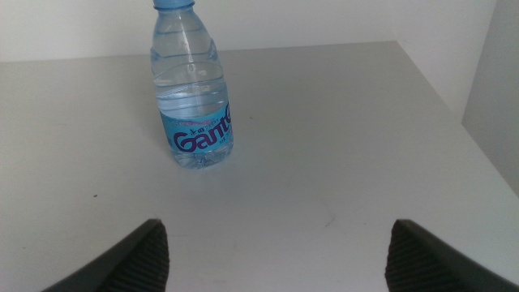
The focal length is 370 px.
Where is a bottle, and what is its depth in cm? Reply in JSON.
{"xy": [186, 67], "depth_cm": 31.3}
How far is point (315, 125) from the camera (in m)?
0.420
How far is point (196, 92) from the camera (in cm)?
31.8
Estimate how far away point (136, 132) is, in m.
0.430
